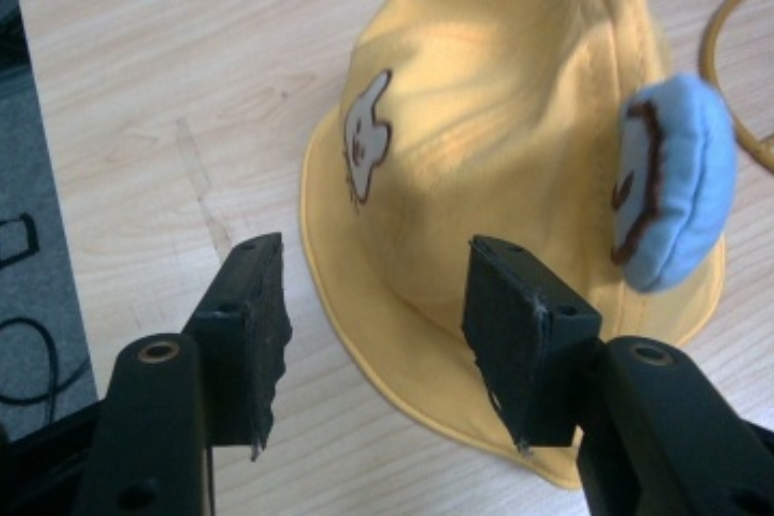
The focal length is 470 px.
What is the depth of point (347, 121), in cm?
18.5
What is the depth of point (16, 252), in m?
0.98
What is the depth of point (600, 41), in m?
0.11
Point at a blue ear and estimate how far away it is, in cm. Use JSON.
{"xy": [676, 194], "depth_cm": 8.3}
